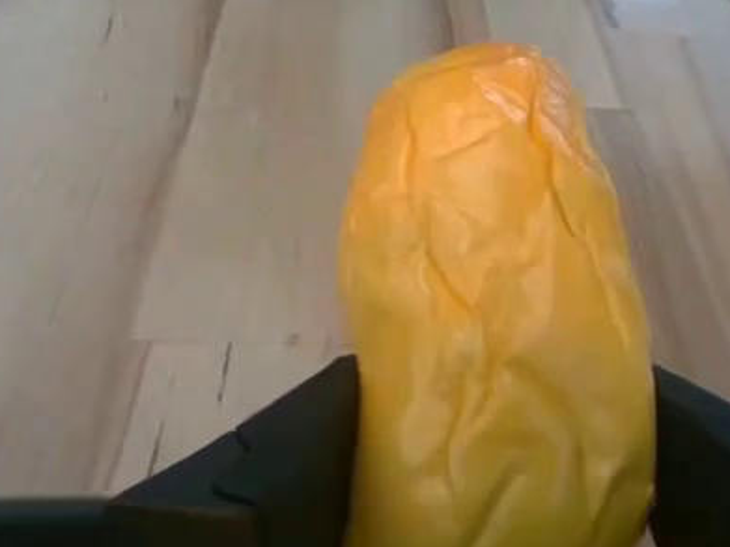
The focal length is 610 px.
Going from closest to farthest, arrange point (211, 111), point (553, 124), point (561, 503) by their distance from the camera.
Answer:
point (561, 503)
point (553, 124)
point (211, 111)

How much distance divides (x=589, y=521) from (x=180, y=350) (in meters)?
0.092

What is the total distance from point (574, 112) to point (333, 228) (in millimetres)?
70

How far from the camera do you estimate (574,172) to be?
0.097 meters

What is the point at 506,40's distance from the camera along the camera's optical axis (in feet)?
0.707

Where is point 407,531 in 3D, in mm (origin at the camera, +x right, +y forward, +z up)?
(6, 81, -35)

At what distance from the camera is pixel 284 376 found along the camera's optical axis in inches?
5.23

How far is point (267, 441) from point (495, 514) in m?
0.031

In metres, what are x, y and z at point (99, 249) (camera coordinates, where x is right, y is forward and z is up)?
(-0.061, 0.151, 0.006)

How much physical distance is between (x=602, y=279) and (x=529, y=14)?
6.82 inches

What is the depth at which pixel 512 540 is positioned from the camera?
0.078 meters

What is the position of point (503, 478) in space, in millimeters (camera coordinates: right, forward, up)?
(19, 79, -27)

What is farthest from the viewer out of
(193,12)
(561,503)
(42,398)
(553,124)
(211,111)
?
(193,12)

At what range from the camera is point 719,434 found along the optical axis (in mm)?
70

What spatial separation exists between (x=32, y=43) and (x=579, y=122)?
170mm

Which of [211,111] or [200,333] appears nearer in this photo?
[200,333]

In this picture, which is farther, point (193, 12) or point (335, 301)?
point (193, 12)

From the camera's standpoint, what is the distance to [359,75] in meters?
0.197

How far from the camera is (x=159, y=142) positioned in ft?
0.570

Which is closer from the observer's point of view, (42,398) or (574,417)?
(574,417)

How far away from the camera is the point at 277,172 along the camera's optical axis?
169mm

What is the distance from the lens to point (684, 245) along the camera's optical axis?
160mm

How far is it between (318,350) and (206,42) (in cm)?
11.9
